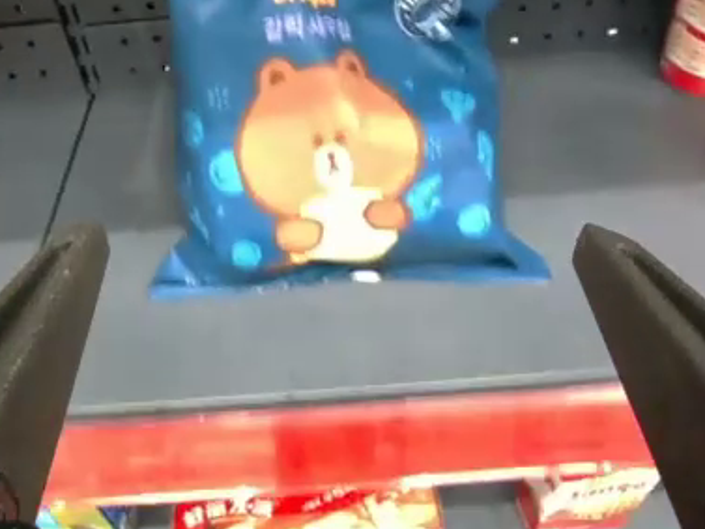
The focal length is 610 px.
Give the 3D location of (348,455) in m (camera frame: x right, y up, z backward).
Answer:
(-0.002, -0.090, -0.291)

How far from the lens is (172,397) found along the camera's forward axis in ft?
0.937

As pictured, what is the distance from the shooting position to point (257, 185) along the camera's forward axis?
280 millimetres

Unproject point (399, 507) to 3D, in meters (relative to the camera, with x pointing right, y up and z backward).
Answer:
(0.040, -0.213, -0.546)

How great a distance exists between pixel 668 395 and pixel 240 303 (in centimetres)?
24.8

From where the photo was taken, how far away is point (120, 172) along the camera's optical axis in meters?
0.395

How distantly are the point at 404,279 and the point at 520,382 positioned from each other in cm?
8.0

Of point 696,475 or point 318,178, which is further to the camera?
point 318,178

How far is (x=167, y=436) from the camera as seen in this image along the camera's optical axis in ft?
0.913

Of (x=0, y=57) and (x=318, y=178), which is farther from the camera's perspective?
(x=0, y=57)

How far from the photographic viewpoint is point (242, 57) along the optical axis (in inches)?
10.16

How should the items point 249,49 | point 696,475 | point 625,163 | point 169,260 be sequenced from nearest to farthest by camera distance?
point 696,475, point 249,49, point 169,260, point 625,163

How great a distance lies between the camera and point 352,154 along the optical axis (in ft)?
0.909

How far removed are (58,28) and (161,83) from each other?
0.081 m

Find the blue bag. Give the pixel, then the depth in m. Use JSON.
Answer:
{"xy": [333, 109], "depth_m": 0.268}

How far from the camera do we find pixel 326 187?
282 millimetres

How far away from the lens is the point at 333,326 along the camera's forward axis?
0.315 m

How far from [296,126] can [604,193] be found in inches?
8.19
